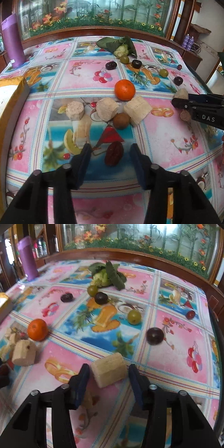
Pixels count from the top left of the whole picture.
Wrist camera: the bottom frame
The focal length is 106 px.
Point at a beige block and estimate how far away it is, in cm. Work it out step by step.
Position in the image: (109, 372)
Endpoints: (93, 376), (126, 362)
Size in the image = sqrt((126 - 93)^2 + (376 - 362)^2) = 36 px
Actual size ≈ 3.5 cm
Depth = focal length * actual size / size in the image = 106 * 3.5 / 36 = 10.3 cm
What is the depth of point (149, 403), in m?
0.063
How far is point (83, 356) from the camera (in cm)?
13.6
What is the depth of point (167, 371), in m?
0.124
